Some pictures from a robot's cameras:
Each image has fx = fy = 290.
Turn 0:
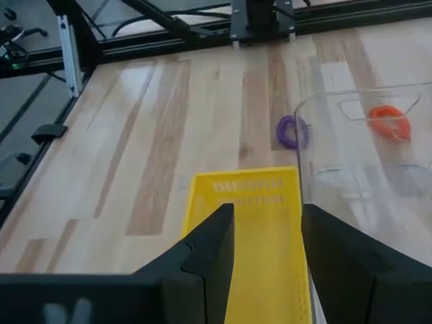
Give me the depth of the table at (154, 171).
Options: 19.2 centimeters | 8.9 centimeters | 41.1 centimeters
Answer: 41.1 centimeters
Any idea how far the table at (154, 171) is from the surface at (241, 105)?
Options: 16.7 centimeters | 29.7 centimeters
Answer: 16.7 centimeters
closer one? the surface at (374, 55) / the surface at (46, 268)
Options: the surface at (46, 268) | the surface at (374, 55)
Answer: the surface at (46, 268)
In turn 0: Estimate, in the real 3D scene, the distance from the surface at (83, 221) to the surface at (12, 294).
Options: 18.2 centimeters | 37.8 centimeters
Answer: 37.8 centimeters
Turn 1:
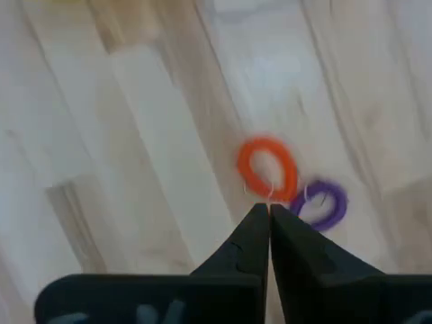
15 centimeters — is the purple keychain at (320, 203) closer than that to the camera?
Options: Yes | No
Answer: No
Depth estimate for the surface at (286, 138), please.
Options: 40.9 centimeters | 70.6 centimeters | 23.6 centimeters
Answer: 23.6 centimeters
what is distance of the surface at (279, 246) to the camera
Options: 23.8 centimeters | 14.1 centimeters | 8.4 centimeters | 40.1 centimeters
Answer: 8.4 centimeters
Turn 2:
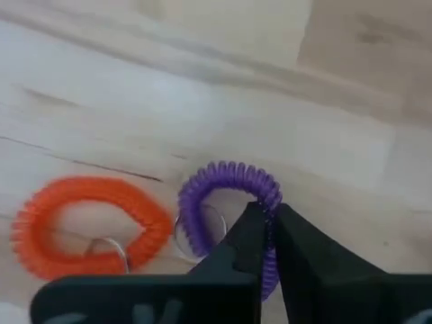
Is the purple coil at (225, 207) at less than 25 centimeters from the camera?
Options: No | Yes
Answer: Yes
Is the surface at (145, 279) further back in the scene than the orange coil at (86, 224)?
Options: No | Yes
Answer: No
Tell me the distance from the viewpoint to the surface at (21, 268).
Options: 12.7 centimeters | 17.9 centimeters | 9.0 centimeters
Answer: 12.7 centimeters
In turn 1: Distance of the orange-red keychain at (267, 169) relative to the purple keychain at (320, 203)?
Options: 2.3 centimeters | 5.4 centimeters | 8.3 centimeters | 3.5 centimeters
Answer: 5.4 centimeters
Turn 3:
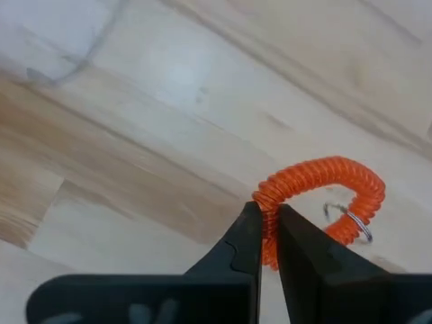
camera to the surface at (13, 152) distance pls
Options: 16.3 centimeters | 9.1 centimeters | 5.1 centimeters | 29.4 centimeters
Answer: 16.3 centimeters
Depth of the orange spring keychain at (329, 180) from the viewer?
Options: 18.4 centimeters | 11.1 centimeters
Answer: 11.1 centimeters
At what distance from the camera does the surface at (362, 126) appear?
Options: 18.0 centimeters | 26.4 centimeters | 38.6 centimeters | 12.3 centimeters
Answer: 18.0 centimeters
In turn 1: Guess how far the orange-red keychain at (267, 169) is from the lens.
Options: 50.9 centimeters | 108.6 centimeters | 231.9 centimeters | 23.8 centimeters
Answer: 23.8 centimeters
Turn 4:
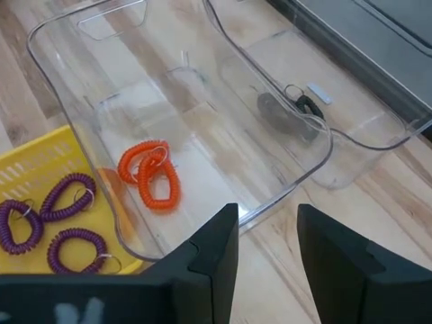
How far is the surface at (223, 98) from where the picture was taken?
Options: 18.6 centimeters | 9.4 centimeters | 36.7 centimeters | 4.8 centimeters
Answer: 36.7 centimeters
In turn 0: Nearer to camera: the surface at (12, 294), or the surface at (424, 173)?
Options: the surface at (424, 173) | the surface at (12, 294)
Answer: the surface at (12, 294)
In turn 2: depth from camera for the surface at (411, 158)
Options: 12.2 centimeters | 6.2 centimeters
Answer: 12.2 centimeters
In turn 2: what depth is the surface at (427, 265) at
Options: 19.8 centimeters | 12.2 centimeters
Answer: 12.2 centimeters
